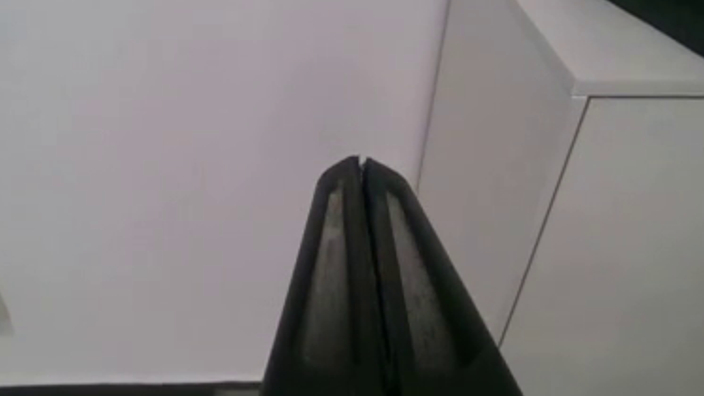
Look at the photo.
Which is the more distant of the surface at (489, 197) and the surface at (608, 12)?
=> The surface at (489, 197)
What's the distance to the surface at (133, 138) from the camera position? No need to be exact.
=> About 589 millimeters
Would the surface at (48, 329) be farther from the viewpoint than the surface at (491, 112)? (yes/no)
=> Yes
I want to know how far the surface at (112, 340) is from the camera. No need to be exact.
=> About 766 millimeters
Between the surface at (133, 138) and the surface at (491, 112), how far is it? No need to be exact.
=> About 351 millimeters
So how far away from us is the surface at (703, 170) in this picture? No need to be exact.
=> About 339 millimeters
Now find how far the surface at (608, 12) is from the surface at (112, 340). No need to be exact.
=> About 676 millimeters
